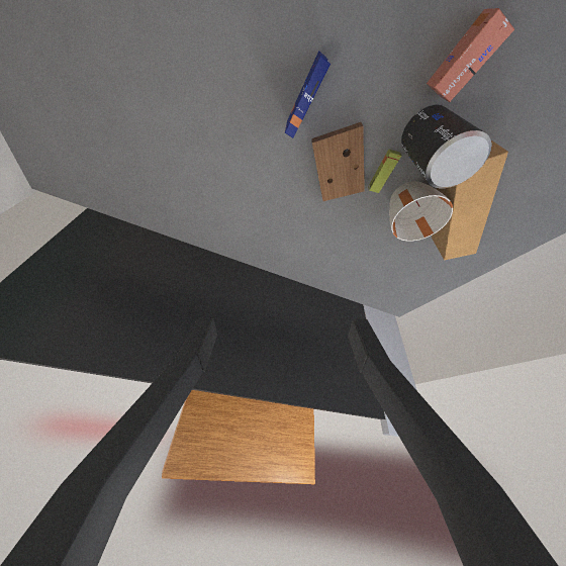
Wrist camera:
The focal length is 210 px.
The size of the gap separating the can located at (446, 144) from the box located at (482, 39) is 7 mm.
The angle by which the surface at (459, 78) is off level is 0°.
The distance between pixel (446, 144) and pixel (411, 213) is 203 mm.
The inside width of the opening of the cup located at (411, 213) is 90 mm.
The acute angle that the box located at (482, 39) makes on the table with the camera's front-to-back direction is 24°.
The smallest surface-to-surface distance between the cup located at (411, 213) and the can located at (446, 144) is 33 mm.
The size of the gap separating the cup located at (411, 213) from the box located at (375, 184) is 28 mm.
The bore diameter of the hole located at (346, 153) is 13 mm.
